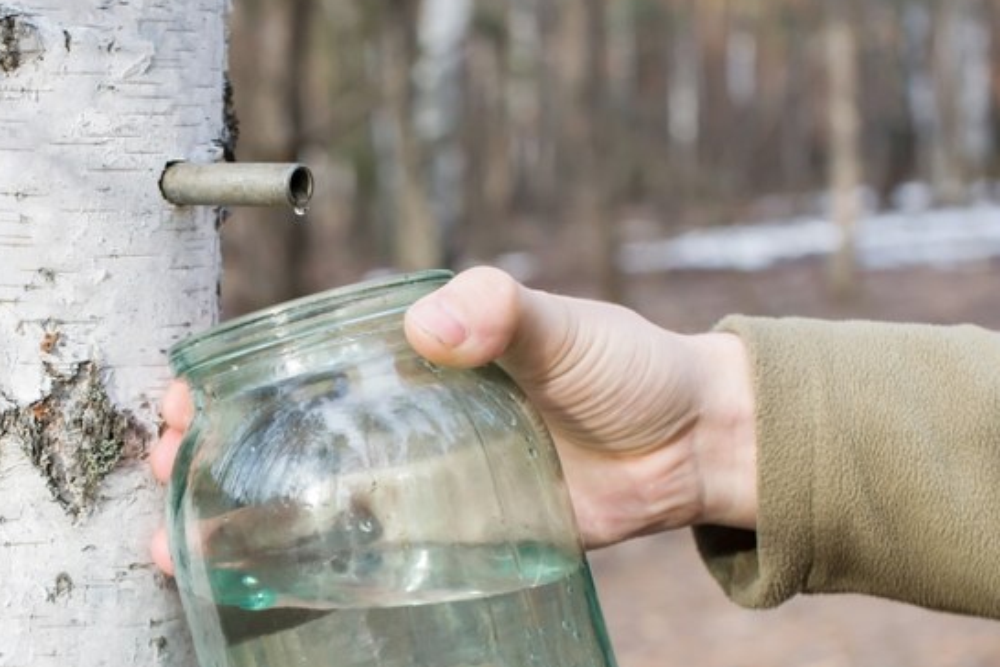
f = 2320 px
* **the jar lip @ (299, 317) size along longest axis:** 8.5 centimeters
